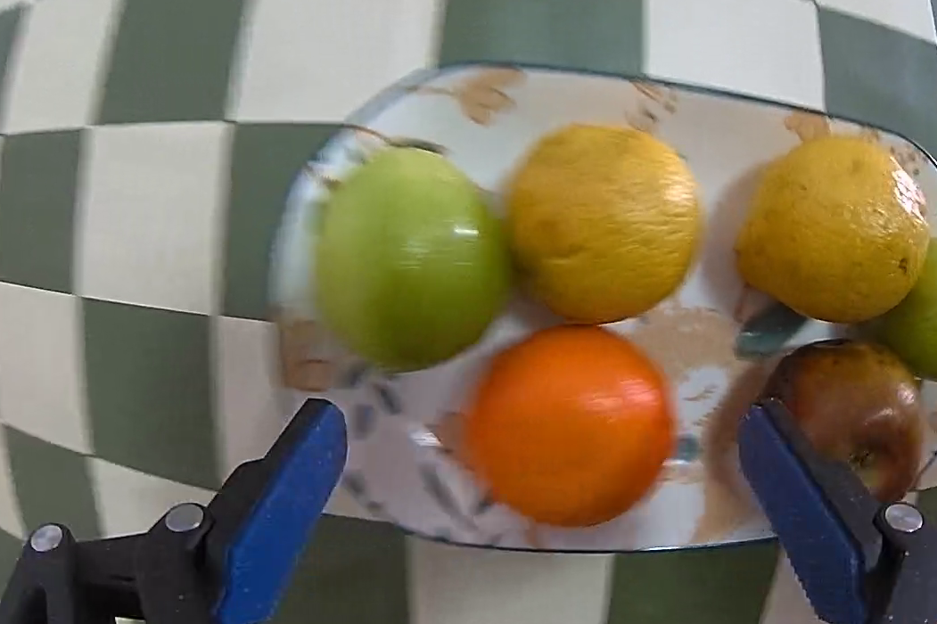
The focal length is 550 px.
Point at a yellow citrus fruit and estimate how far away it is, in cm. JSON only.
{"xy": [605, 221], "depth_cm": 13.8}
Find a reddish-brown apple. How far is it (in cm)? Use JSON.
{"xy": [862, 417], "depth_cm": 13.7}
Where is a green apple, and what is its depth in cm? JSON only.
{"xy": [412, 258], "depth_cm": 13.4}
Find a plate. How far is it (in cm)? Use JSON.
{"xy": [394, 110], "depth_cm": 16.4}
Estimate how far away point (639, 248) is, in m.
0.14
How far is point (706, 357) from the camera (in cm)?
18.8
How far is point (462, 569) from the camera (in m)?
0.19
